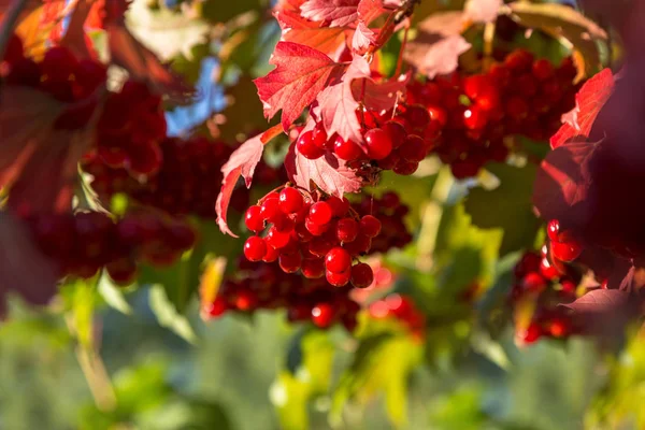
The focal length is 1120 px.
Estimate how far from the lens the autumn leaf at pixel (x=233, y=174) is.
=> 16.0 inches
